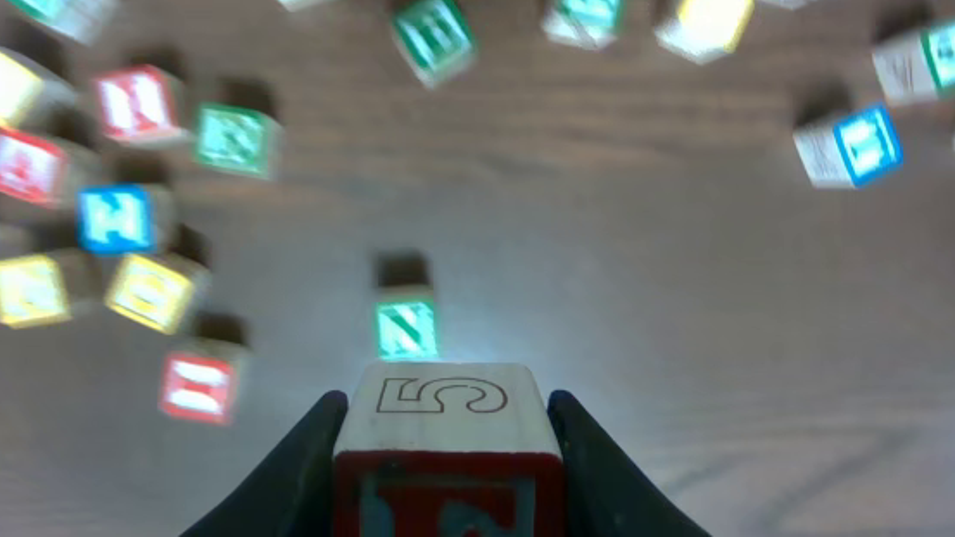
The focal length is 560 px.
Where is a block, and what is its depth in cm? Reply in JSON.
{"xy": [850, 147], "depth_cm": 28.2}
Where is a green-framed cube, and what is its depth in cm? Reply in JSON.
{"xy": [430, 30], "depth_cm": 26.6}
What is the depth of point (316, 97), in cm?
29.5
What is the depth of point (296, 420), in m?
0.308
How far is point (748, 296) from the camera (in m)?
0.316
